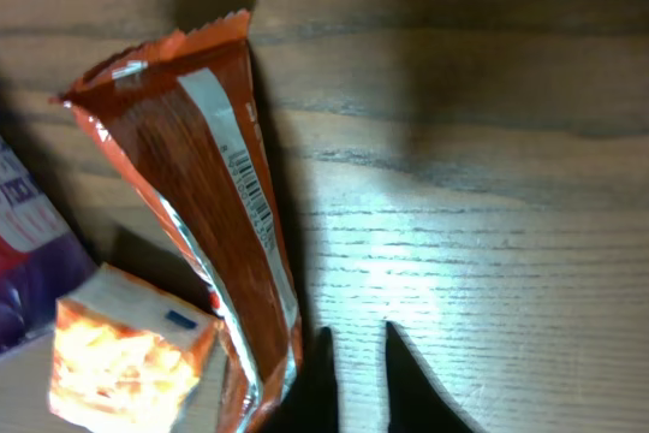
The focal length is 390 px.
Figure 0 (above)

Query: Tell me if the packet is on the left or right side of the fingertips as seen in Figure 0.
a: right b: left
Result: b
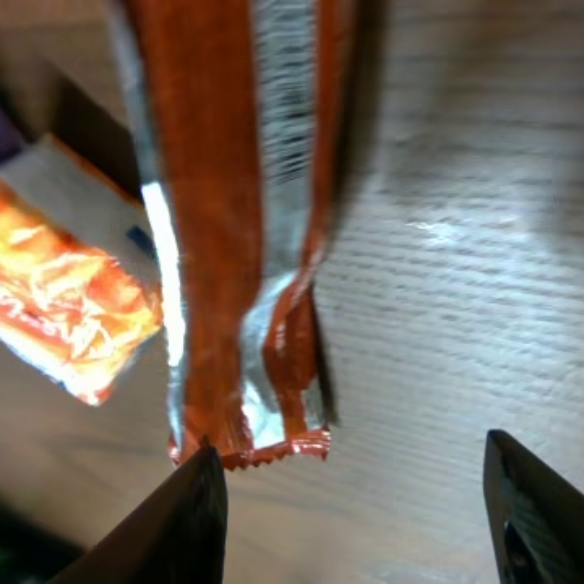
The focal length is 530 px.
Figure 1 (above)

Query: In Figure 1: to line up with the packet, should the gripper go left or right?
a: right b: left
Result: b
